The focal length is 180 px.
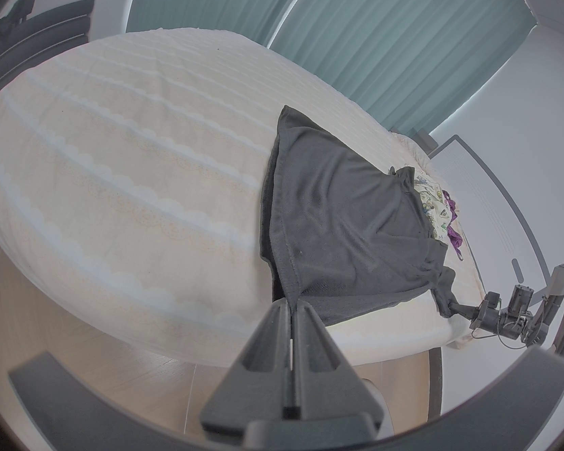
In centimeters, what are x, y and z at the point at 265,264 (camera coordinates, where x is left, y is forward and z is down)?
(1.6, 17.1, 3.8)

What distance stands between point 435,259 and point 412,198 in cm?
22.1

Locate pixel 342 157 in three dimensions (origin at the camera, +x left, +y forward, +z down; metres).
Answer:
(-0.131, 0.353, -0.148)

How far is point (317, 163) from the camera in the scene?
0.951ft

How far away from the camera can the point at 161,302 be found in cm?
11.6

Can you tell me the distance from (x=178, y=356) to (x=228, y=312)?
0.056 meters

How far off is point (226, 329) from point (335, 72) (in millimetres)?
1768

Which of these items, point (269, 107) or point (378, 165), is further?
point (378, 165)

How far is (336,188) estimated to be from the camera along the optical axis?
0.935 feet

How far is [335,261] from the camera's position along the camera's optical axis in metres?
0.205

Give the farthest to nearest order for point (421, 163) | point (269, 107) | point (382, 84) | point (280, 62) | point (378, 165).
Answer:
1. point (382, 84)
2. point (421, 163)
3. point (280, 62)
4. point (378, 165)
5. point (269, 107)

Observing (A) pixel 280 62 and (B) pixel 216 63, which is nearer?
(B) pixel 216 63

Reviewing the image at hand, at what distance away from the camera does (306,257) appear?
18.8 cm

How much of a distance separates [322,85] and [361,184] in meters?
0.881

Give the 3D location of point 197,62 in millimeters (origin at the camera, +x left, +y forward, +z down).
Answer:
(220, 312, -405)

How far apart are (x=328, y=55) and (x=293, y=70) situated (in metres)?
0.730

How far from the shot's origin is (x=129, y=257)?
0.115 m

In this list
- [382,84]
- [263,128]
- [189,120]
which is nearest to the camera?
[189,120]

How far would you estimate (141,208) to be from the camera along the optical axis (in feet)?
0.443

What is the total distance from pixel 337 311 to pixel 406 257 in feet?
0.737

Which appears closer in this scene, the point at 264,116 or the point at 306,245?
the point at 306,245

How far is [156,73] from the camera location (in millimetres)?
224

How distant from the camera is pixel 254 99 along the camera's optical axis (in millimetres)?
330
